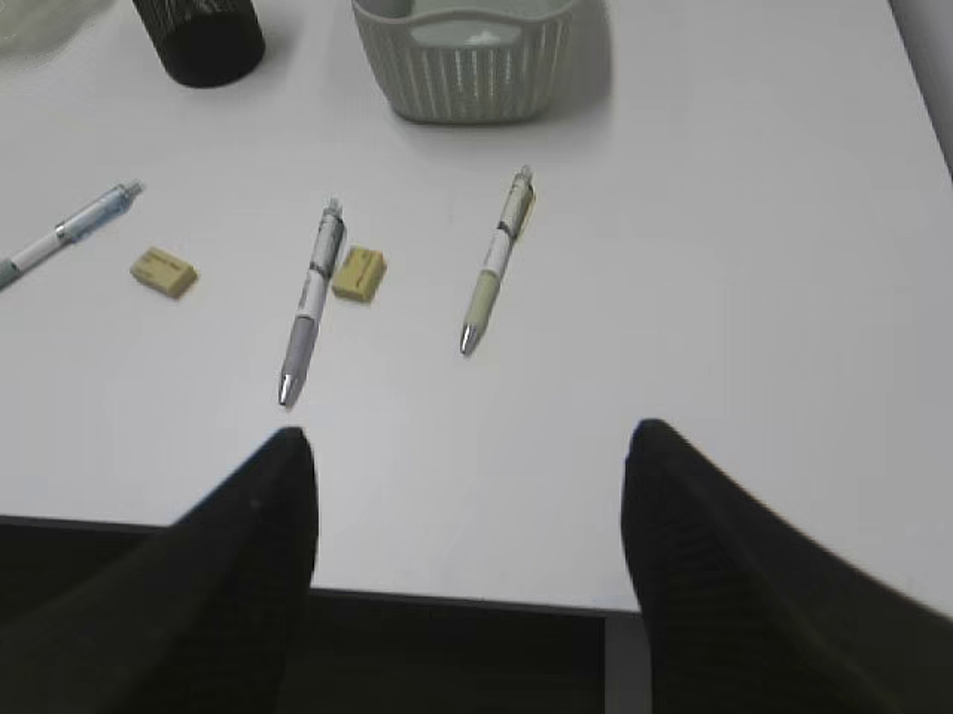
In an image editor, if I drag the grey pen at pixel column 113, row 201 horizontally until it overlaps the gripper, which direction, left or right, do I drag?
right
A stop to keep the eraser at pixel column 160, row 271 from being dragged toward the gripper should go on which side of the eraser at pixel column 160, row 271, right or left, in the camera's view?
right
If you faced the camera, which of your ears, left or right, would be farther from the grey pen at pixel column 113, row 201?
left
